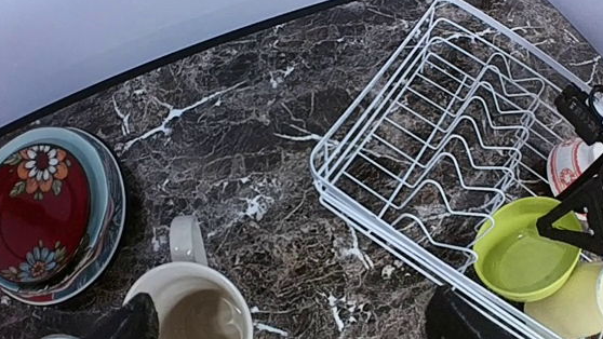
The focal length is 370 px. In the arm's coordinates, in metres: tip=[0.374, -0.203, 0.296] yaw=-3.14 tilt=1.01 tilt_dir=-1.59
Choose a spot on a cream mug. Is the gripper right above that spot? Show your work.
Cream mug: at (190, 320)
Where the gripper would land: (284, 329)
Error right in the image ~ -0.095 m
Error up in the image ~ 0.006 m
Image right, in the arm's axes = (cos(yaw), sin(yaw)) = (cos(-3.14), sin(-3.14)) = (-1.000, -0.002)
Image up, in the arm's axes = (-sin(yaw), cos(yaw)) = (0.002, -1.000)
Move = error right * image right + error up * image up = -0.095 * (-1.000, -0.002) + 0.006 * (0.002, -1.000) = (0.095, -0.006) m
Goal = tip + move = (0.374, -0.203) + (0.095, -0.006) = (0.469, -0.209) m
Length of the move = sqrt(0.095**2 + (-0.006)**2) = 0.095 m
Lined up (within 0.02 m)? 0.095 >= 0.02, so no
